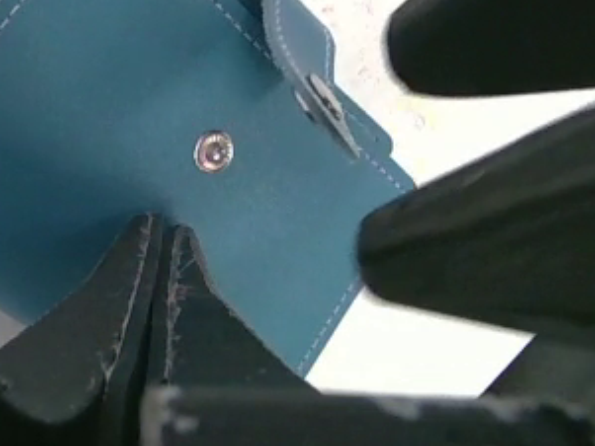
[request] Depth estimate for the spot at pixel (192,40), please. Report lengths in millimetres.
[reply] around 142 mm
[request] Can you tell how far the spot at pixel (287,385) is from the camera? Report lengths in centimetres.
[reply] around 7.8 cm
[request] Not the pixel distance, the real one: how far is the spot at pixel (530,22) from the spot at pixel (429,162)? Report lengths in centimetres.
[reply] around 10.3 cm
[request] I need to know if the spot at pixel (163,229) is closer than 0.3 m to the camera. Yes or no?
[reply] yes
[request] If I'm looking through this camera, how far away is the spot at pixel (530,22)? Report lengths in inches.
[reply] around 4.2 in
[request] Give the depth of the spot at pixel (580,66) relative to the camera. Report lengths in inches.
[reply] around 4.4 in
